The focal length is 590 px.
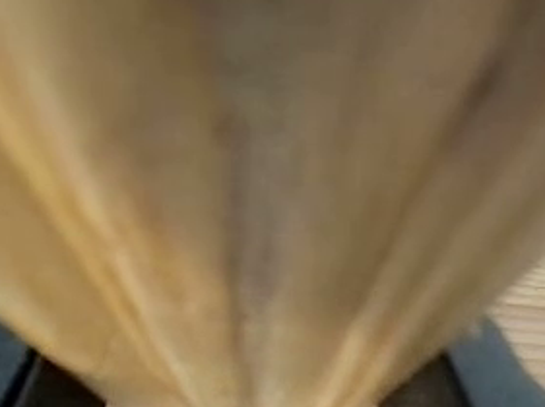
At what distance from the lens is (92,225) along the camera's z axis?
5.5 cm

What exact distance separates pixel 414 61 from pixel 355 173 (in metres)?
0.011

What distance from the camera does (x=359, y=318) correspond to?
62 mm

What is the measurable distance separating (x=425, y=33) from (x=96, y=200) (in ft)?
0.100

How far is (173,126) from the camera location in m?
0.047

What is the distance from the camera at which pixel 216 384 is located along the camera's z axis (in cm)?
6.9

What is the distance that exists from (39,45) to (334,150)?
2.3 cm

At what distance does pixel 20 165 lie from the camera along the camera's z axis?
0.051m

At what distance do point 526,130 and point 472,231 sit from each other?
1.2cm

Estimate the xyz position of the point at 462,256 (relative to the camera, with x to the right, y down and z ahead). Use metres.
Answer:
(0.019, 0.005, 0.058)

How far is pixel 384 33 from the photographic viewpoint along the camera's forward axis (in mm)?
42

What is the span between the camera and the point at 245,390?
6.9 centimetres

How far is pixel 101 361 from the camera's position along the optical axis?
0.222ft

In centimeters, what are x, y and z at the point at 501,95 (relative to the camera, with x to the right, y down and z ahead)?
(1.7, -0.8, 4.6)

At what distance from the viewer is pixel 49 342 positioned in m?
0.065

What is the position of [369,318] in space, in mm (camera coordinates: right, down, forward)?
(10, 12, 62)
